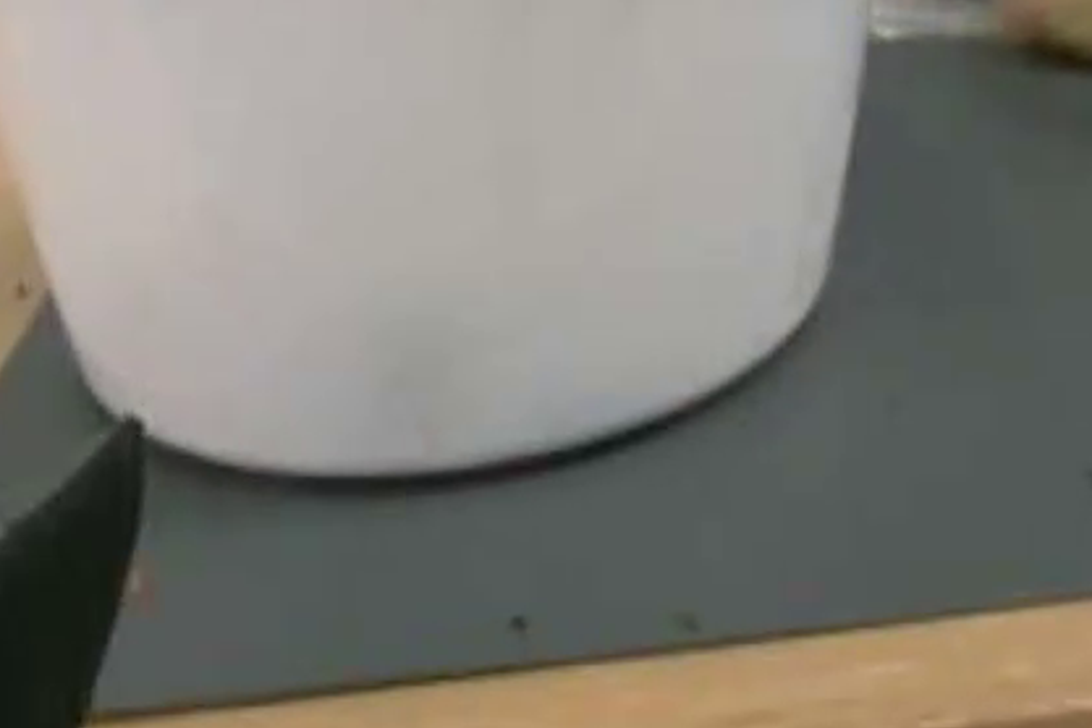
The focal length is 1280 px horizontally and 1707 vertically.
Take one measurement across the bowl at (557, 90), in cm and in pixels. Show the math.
Actual span ≈ 17.4 cm
Edges: (15, 172), (864, 44)
Span in pixels = √((864 − 15)² + (172 − 44)²) = 859 px
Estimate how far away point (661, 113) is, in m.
0.231
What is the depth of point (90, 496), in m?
0.117
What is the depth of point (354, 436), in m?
0.249
